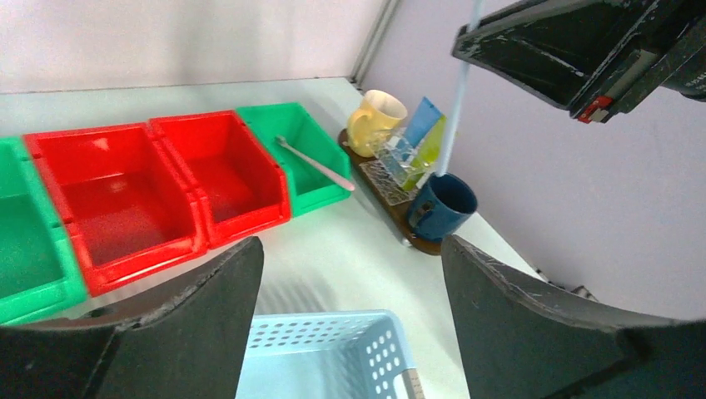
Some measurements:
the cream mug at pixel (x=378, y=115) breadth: 2.7 inches
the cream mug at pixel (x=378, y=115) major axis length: 4.8 inches
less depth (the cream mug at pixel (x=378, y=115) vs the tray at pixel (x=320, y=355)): the tray
